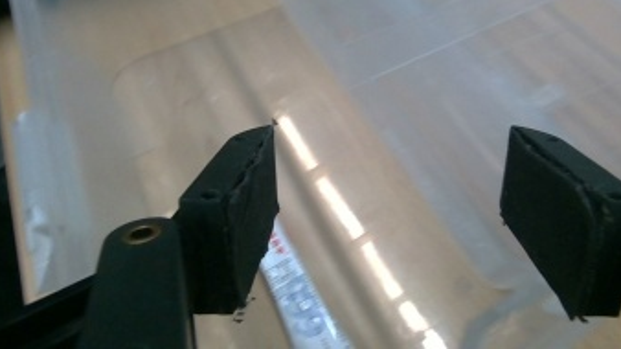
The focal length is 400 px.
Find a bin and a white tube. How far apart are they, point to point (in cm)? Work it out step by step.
Bin: at (85, 74), depth ~ 32.0 cm
White tube: at (298, 298), depth ~ 22.9 cm
Offset in the image plane ~ 23.3 cm
Depth offset = 32.0 - 22.9 = 9.1 cm
Distance = sqrt(offset in the image plane**2 + depth offset**2) = sqrt(23.3**2 + 9.1**2) = 25.0 cm
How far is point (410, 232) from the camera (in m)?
0.251
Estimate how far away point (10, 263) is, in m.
0.245
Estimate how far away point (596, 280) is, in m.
0.070
